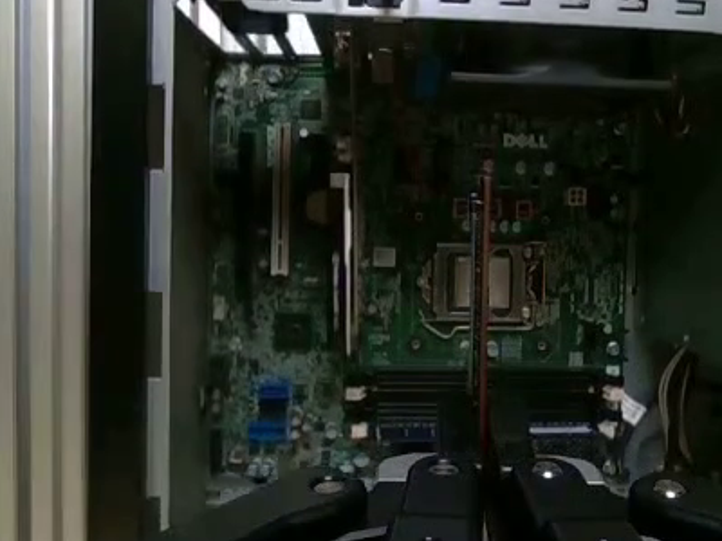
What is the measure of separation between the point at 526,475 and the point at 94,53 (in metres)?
0.217

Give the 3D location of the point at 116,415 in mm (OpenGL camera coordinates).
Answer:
(-89, -53, -272)

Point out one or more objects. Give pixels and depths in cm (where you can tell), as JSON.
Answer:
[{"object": "stick", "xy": [482, 222]}, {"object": "silver square processor socket", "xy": [517, 285], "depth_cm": 41.3}]

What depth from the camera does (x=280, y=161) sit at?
16.00 inches

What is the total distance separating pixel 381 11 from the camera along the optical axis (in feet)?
0.833

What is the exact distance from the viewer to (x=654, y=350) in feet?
1.408

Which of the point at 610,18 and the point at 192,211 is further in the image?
the point at 192,211

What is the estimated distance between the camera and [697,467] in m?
0.435

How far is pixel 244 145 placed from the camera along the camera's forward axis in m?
0.410

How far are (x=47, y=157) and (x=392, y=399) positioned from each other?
9.72 inches

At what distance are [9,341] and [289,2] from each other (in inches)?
11.74

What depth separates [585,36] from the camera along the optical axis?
26.6cm

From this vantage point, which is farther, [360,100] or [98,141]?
[360,100]

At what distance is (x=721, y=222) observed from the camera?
1.030 feet

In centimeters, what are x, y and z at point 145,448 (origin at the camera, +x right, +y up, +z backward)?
(-7.9, -6.5, -27.5)

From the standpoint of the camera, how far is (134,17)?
258mm

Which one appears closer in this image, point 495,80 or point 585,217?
point 495,80

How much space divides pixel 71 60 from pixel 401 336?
0.828 feet
